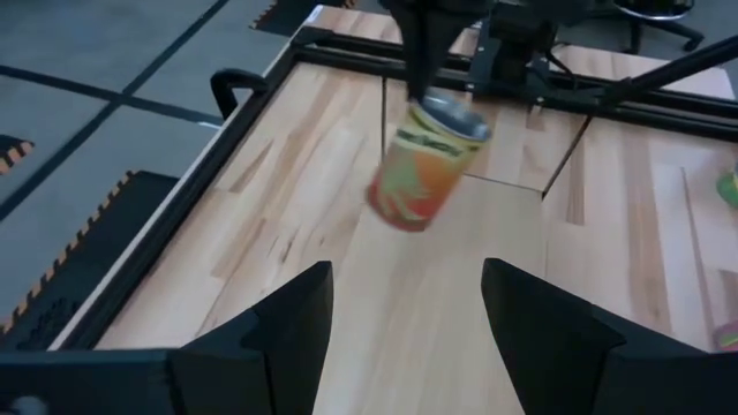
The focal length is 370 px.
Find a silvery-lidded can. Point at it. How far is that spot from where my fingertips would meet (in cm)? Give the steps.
Where the fingertips would meet: at (407, 276), depth: about 11.0 cm
Silvery-lidded can: at (442, 136), depth: about 26.5 cm
Forward = object depth - fingertip depth = 26.5 - 11.0 = 15.5 cm
Right of the fingertips: about 3.9 cm
Down from the fingertips: about -7.2 cm
Total distance = sqrt(forward^2 + right^2 + down^2) = sqrt(15.5^2 + 3.9^2 + (-7.2)^2) = 17.5 cm
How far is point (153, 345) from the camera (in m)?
0.391
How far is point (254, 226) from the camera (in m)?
0.473
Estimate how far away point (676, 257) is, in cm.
44.2
